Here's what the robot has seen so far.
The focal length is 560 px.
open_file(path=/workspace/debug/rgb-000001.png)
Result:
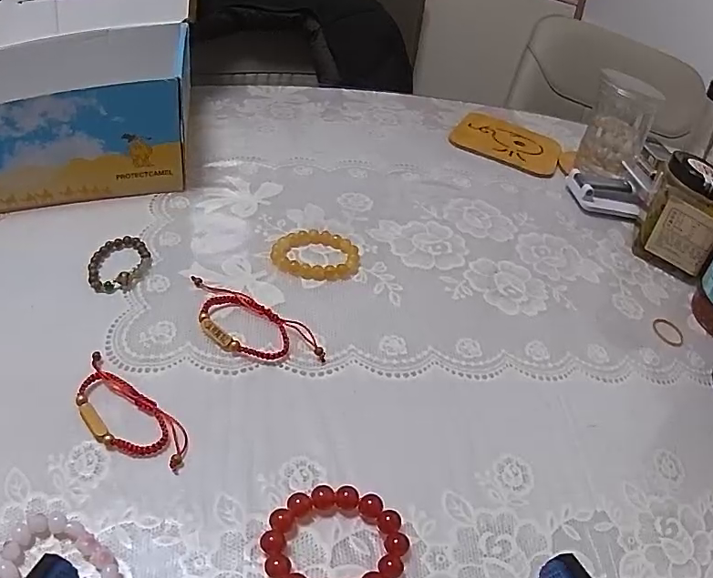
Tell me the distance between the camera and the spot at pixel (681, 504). 0.319 meters
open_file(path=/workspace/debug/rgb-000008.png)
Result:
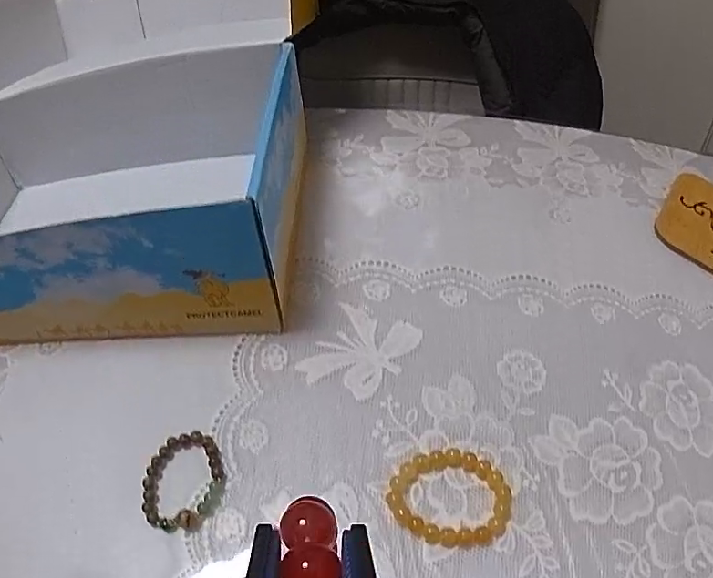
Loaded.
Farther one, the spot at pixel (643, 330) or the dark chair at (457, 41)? the dark chair at (457, 41)
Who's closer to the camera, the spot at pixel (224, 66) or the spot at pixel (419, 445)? the spot at pixel (419, 445)
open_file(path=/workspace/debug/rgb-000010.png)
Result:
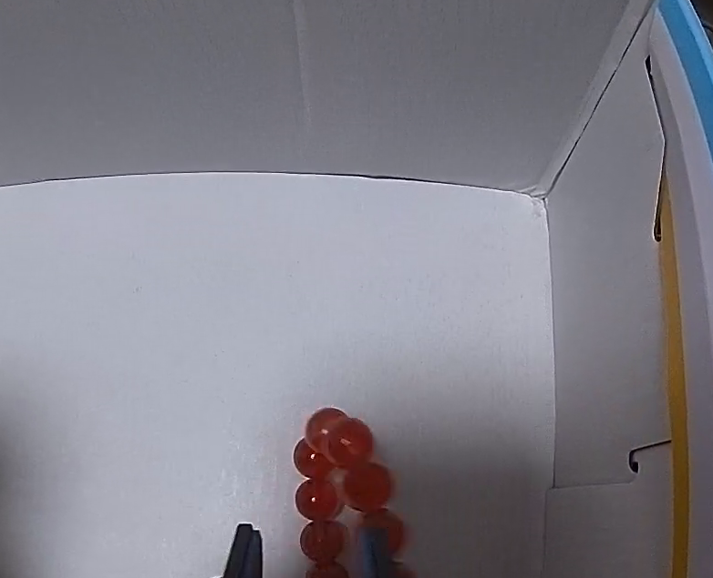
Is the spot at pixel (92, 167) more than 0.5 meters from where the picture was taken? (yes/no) no
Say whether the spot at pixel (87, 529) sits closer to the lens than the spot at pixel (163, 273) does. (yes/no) yes
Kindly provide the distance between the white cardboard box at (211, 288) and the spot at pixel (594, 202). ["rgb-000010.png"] 0.134 meters
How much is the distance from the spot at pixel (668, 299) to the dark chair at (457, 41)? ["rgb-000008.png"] 0.398 meters
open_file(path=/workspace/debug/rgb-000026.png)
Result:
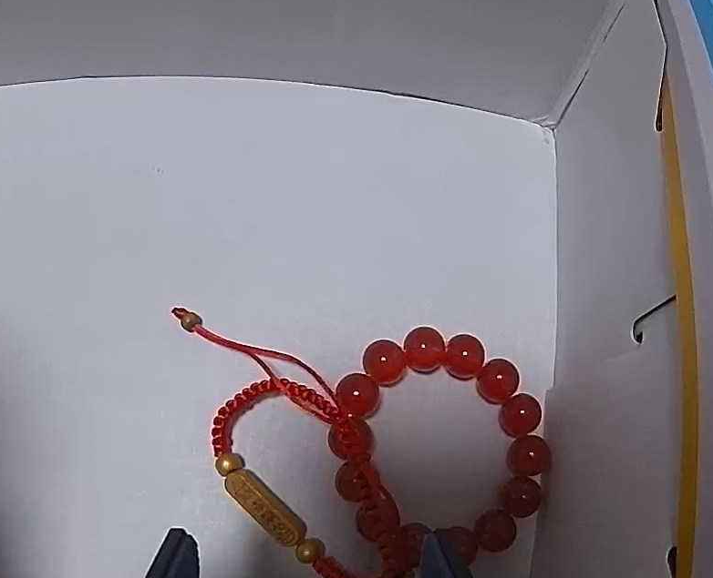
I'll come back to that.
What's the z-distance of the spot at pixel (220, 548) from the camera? 0.159 meters
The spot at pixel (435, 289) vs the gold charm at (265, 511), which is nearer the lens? the gold charm at (265, 511)
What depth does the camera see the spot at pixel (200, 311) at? 0.187 meters
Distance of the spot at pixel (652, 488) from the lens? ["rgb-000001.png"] 0.328 meters
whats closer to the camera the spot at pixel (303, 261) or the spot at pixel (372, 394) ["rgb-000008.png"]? the spot at pixel (372, 394)
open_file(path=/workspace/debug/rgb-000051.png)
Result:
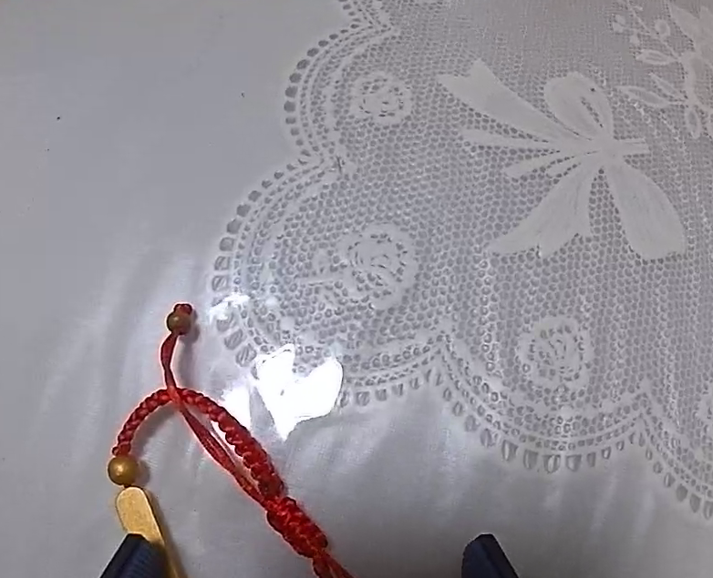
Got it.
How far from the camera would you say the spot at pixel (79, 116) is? 0.162 meters
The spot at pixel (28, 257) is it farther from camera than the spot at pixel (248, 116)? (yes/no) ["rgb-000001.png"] no
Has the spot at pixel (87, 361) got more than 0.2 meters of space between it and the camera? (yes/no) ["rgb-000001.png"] yes
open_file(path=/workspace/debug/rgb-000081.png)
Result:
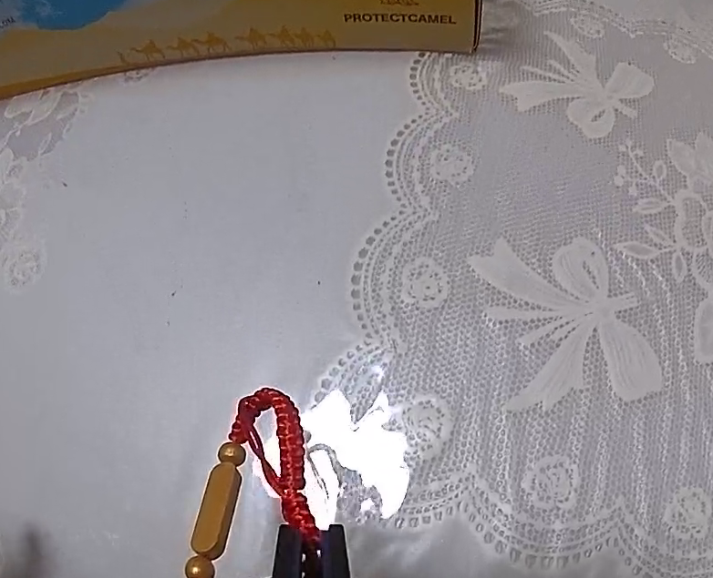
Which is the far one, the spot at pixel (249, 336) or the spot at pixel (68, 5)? the spot at pixel (68, 5)
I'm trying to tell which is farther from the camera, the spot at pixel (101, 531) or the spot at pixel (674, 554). the spot at pixel (101, 531)
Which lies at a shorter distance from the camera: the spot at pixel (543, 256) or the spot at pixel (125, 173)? the spot at pixel (543, 256)
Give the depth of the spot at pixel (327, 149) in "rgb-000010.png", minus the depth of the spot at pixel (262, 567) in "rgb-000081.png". 0.027 meters
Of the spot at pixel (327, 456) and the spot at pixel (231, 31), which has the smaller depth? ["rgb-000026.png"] the spot at pixel (327, 456)
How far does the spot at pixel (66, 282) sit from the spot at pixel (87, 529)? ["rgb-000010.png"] 0.096 meters
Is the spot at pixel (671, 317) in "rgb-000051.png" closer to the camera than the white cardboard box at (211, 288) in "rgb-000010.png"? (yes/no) yes
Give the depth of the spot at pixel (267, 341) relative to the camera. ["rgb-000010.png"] 0.192 meters
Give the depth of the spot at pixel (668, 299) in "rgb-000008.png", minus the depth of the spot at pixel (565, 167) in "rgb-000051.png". 0.242 meters
